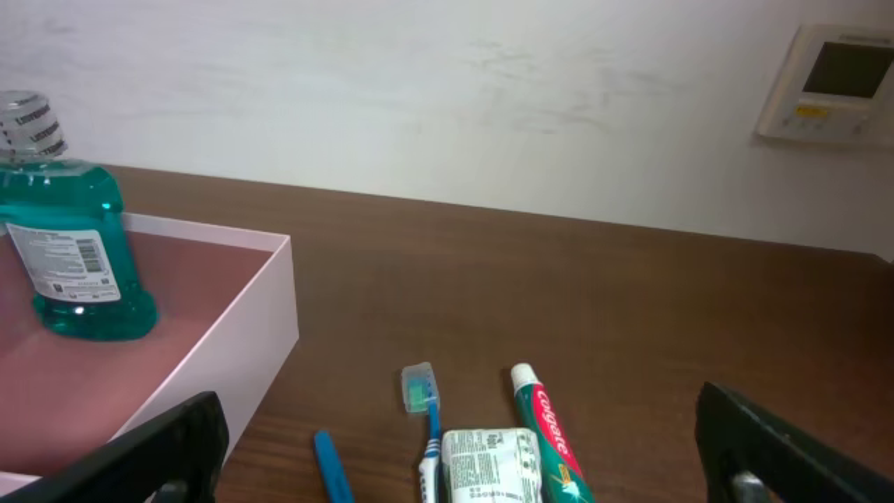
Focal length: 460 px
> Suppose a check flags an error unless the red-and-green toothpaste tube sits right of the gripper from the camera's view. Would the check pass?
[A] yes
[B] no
[A] yes
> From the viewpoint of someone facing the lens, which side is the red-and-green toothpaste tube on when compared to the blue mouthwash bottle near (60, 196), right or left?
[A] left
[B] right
[A] left
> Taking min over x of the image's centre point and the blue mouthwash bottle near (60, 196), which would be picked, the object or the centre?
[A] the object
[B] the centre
[A] the object
